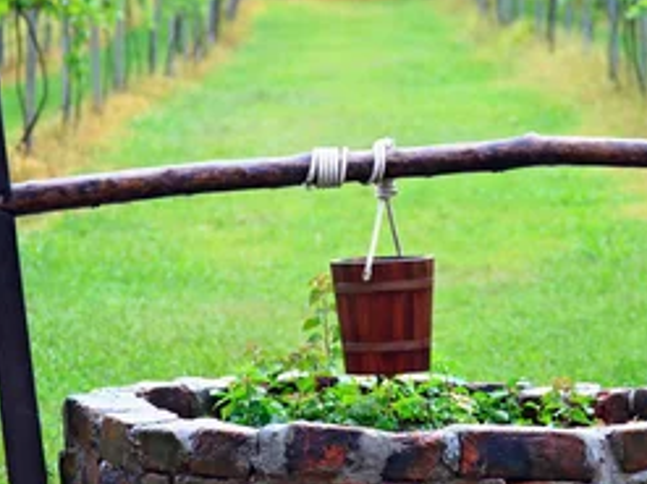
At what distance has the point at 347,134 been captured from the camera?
2305 cm

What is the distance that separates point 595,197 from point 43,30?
11.5 m

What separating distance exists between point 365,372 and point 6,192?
1170 mm

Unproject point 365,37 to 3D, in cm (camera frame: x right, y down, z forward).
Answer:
(68, -332, 3968)

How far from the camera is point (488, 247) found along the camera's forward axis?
52.9 ft

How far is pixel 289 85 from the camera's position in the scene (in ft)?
97.8

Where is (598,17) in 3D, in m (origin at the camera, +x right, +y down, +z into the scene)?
(3.48, -2.85, 30.79)

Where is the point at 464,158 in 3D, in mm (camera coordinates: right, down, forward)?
(413, -245, 7127)

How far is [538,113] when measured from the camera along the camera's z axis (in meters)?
24.5

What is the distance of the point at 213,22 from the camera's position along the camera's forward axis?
3900 centimetres

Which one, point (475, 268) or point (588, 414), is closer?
point (588, 414)

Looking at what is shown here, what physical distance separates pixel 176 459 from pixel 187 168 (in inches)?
36.2

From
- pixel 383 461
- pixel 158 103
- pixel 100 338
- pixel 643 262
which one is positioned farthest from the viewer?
pixel 158 103

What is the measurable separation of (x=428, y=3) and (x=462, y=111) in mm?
27608

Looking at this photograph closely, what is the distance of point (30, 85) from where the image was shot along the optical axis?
2075cm

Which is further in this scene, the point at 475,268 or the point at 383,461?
the point at 475,268

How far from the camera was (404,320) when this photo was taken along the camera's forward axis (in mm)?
6934

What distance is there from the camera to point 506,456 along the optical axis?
6.48 meters

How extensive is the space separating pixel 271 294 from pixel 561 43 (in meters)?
20.9

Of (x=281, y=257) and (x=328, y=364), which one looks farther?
(x=281, y=257)

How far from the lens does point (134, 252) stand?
1584cm

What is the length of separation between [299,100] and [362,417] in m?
20.4

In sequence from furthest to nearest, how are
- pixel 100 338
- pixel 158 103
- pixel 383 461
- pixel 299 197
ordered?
pixel 158 103, pixel 299 197, pixel 100 338, pixel 383 461
